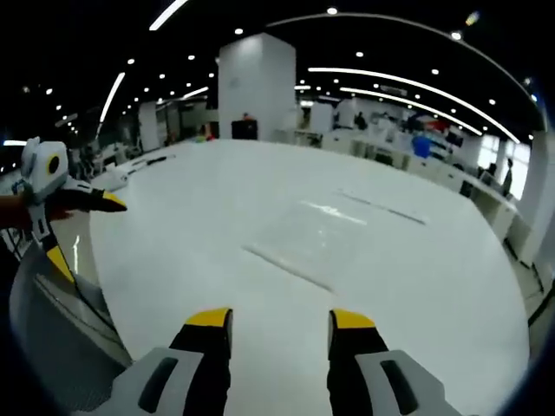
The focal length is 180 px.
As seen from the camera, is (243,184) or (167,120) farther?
(167,120)

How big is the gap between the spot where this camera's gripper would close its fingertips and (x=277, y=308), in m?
0.102

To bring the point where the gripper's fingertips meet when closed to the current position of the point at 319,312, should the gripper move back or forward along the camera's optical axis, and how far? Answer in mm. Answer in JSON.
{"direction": "forward", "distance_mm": 79}

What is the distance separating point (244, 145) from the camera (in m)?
1.168

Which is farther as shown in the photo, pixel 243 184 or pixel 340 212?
pixel 243 184

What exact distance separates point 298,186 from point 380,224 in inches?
10.34

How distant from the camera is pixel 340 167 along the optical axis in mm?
758

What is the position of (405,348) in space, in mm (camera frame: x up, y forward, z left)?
(-159, 144, -158)

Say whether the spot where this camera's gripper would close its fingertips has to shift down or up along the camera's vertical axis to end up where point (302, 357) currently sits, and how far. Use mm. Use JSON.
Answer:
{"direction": "down", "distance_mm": 92}

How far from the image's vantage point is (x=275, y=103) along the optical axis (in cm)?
234.4

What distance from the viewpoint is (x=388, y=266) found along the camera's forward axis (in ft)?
0.883

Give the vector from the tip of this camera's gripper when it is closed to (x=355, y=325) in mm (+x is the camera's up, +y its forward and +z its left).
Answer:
(1, -50, -28)

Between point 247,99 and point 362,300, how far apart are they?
2.819 metres

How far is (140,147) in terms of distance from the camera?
3.767 meters

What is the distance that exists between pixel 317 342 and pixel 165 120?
585.5cm

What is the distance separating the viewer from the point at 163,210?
0.413 meters

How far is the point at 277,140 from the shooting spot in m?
2.601

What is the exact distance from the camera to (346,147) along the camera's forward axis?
2.062m

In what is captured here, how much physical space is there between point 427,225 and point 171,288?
1.939 ft

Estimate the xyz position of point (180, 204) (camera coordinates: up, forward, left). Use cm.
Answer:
(4.5, 44.1, 26.2)

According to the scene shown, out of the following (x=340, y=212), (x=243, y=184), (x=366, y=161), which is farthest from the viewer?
(x=366, y=161)

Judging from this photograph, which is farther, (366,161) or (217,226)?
(366,161)

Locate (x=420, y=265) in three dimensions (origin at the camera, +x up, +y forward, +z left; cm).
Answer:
(-8.5, 26.3, -26.7)

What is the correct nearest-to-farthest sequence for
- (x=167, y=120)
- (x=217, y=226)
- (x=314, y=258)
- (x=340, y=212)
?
(x=314, y=258), (x=217, y=226), (x=340, y=212), (x=167, y=120)

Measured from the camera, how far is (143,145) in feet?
12.462

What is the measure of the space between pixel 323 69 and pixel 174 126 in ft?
14.427

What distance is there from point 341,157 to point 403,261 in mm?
804
